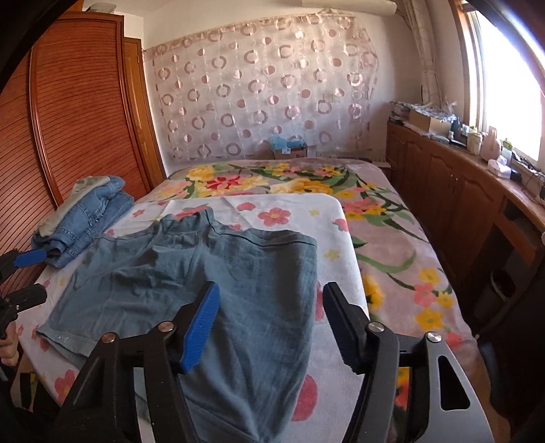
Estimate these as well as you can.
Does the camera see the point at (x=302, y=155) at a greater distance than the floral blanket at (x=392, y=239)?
Yes
